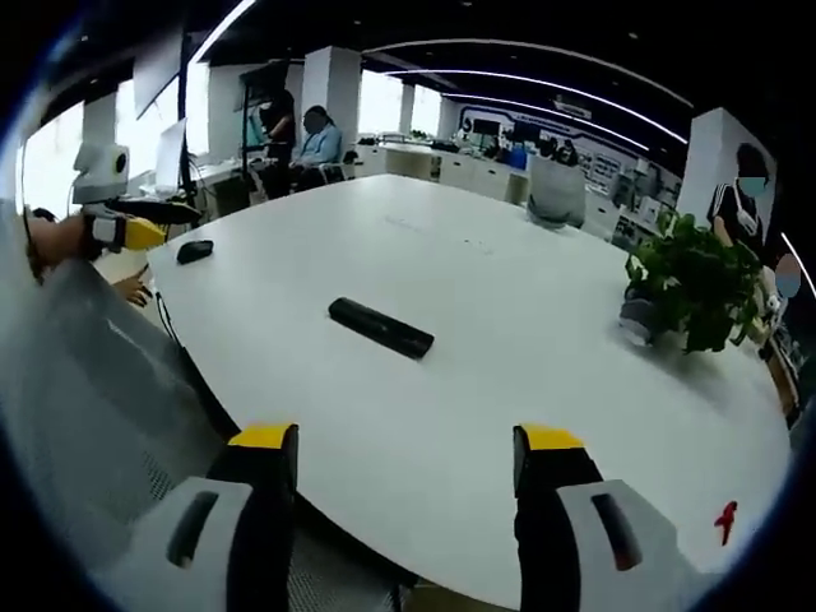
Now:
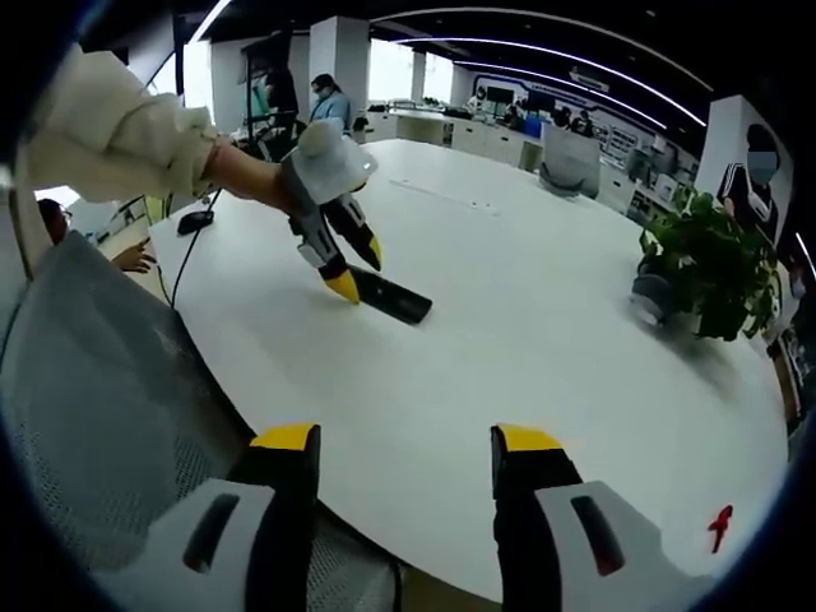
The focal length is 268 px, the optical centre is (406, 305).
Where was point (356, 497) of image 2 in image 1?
[375, 521]
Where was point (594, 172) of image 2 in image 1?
[580, 202]
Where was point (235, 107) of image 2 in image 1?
[230, 135]
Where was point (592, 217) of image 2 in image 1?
[579, 248]
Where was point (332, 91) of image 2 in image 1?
[325, 123]
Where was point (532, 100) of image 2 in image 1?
[517, 130]
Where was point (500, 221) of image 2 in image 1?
[492, 257]
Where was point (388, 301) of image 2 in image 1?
[392, 337]
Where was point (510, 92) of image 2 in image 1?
[496, 123]
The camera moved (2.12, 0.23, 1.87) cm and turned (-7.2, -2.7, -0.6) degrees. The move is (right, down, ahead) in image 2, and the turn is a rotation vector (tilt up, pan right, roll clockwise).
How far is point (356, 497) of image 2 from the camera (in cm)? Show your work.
Match in image 1: (375, 521)
Lens distortion: too large to triangulate
Depth by eye ≈ 17.1 cm
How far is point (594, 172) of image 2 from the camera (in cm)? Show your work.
Match in image 1: (580, 202)
Lens distortion: too large to triangulate
Depth by eye ≈ 128.0 cm
